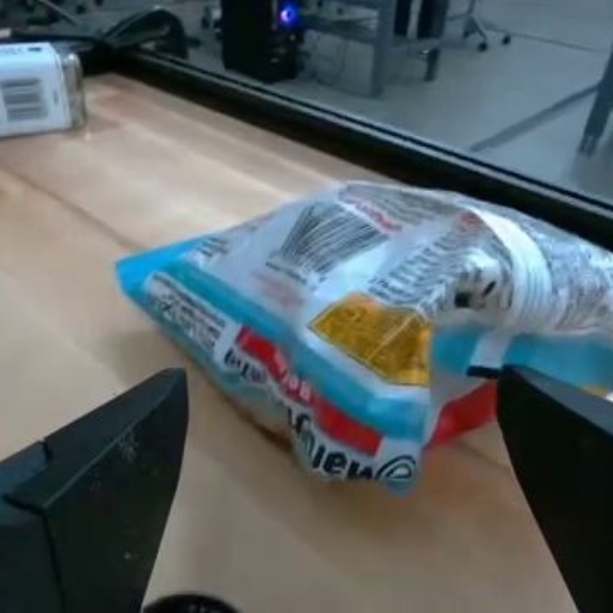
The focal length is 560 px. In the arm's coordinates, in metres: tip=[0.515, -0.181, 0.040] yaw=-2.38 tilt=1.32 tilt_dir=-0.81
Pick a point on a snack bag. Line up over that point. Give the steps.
Snack bag: pixel (445, 332)
Going straight down, the gripper lands at: (355, 402)
Error right in the picture: about 0.020 m
Error up in the picture: about 0.012 m
Picture right, in the arm's axes = (cos(yaw), sin(yaw)) = (cos(-2.38), sin(-2.38)) = (-0.724, -0.690)
Picture up, in the arm's axes = (-sin(yaw), cos(yaw)) = (0.690, -0.724)
Move = error right * picture right + error up * picture up = 0.020 * (-0.724, -0.690) + 0.012 * (0.690, -0.724) = (-0.006, -0.022) m
Target = tip + move = (0.515, -0.181) + (-0.006, -0.022) = (0.509, -0.203) m
Distance to move = sqrt((-0.006)^2 + (-0.022)^2) = 0.023 m
Lined up already (within 0.02 m)? 0.023 >= 0.02, so no
